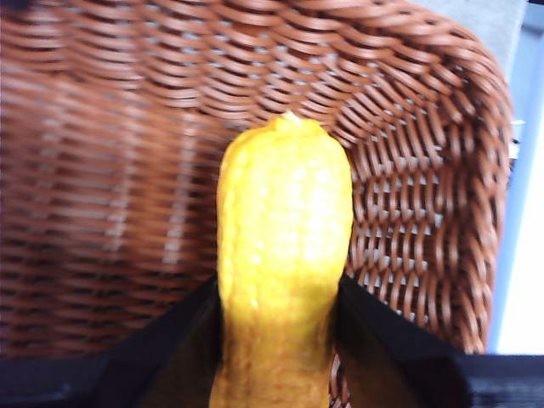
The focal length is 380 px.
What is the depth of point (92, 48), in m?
0.151
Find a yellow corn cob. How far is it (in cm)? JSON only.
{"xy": [286, 212], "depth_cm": 10.3}
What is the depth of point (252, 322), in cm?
10.8
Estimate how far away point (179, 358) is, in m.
0.084
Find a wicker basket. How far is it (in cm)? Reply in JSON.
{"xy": [129, 93], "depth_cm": 17.1}
